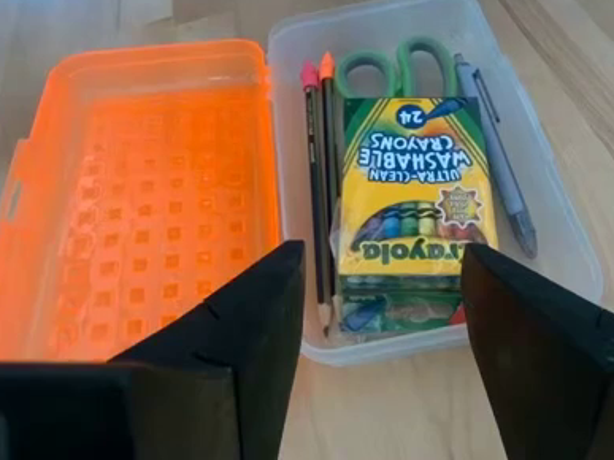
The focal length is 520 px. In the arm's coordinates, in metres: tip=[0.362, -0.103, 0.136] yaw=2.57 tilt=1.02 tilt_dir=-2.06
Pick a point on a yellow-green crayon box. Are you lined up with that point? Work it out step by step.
Yellow-green crayon box: pixel (414, 191)
Spot straight below the gripper: (410, 424)
Error right in the picture ≈ 0.011 m
Error up in the picture ≈ 0.092 m
Picture right, in the arm's axes = (cos(yaw), sin(yaw)) = (cos(2.57), sin(2.57)) = (-0.841, 0.541)
Picture up, in the arm's axes = (-sin(yaw), cos(yaw)) = (-0.541, -0.841)
Move = error right * picture right + error up * picture up = 0.011 * (-0.841, 0.541) + 0.092 * (-0.541, -0.841) = (-0.059, -0.071) m
Goal = tip + move = (0.362, -0.103) + (-0.059, -0.071) = (0.303, -0.174) m
Length of the move = sqrt((-0.059)^2 + (-0.071)^2) = 0.092 m
Lined up (within 0.02 m)? 0.092 >= 0.02, so no
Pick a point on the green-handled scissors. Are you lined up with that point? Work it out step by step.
Green-handled scissors: pixel (397, 65)
Spot straight below the gripper: (410, 424)
Error right in the picture ≈ 0.010 m (measured parallel to the ground, though from here the point appears left of the landing spot)
Error up in the picture ≈ 0.213 m
Picture right, in the arm's axes = (cos(yaw), sin(yaw)) = (cos(2.57), sin(2.57)) = (-0.841, 0.541)
Picture up, in the arm's axes = (-sin(yaw), cos(yaw)) = (-0.541, -0.841)
Move = error right * picture right + error up * picture up = 0.010 * (-0.841, 0.541) + 0.213 * (-0.541, -0.841) = (-0.124, -0.174) m
Goal = tip + move = (0.362, -0.103) + (-0.124, -0.174) = (0.238, -0.277) m
Length of the move = sqrt((-0.124)^2 + (-0.174)^2) = 0.214 m
Lined up (within 0.02 m)? 0.214 >= 0.02, so no
